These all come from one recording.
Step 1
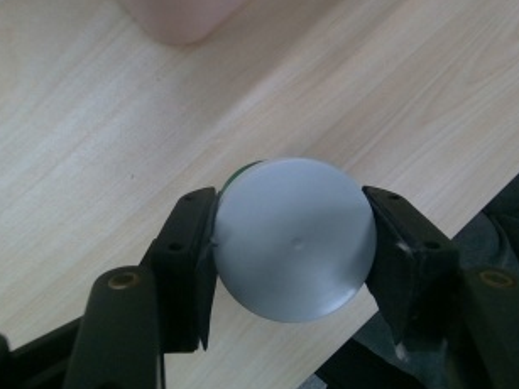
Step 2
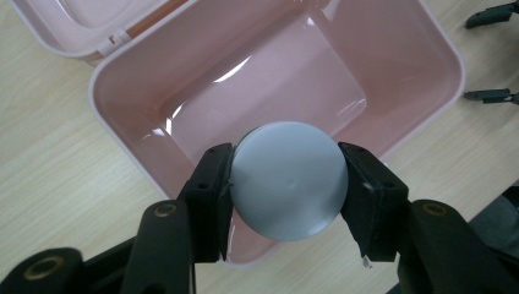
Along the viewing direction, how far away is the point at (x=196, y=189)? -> 0.072 metres
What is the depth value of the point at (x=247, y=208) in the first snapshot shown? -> 0.079 metres
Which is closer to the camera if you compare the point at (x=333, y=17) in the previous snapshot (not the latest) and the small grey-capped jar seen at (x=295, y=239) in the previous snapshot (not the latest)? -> The small grey-capped jar seen at (x=295, y=239) in the previous snapshot (not the latest)
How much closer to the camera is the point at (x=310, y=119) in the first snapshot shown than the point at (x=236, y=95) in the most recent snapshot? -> 0.080 metres
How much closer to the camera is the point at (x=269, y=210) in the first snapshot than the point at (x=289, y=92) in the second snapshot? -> 0.220 metres
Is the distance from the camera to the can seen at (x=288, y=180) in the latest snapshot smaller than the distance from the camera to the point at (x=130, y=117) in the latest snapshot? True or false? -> True
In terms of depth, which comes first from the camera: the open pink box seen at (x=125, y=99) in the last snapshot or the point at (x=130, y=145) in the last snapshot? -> The point at (x=130, y=145) in the last snapshot
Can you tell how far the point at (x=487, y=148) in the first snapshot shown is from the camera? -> 0.239 metres
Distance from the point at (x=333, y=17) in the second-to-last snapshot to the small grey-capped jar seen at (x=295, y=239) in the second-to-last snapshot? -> 0.174 metres
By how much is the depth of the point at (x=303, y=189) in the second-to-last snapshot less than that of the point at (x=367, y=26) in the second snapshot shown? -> 0.161 metres
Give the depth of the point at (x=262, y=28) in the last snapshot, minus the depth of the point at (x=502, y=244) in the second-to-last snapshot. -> -0.049 metres
